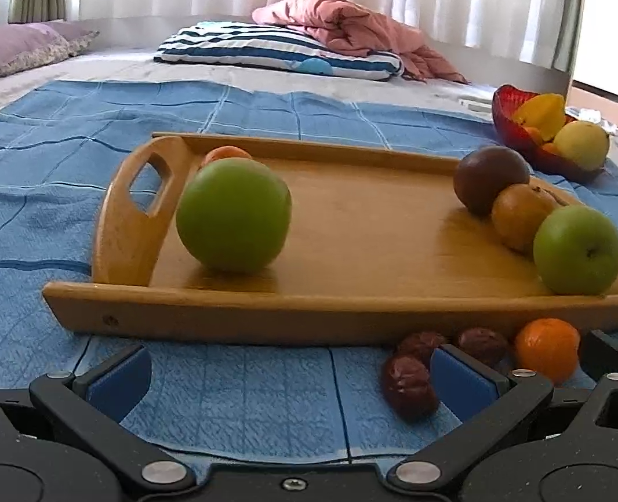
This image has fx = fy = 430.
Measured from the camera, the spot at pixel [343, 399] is 6.7 inches away.
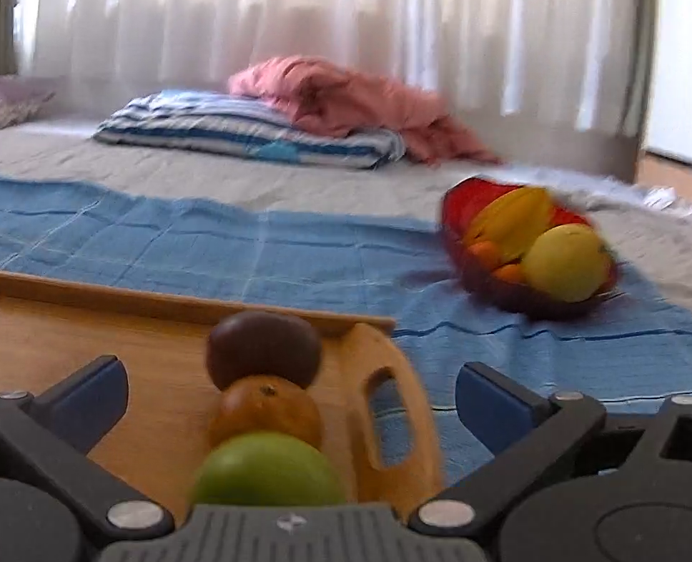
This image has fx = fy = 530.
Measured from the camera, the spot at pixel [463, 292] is 20.7 inches away.
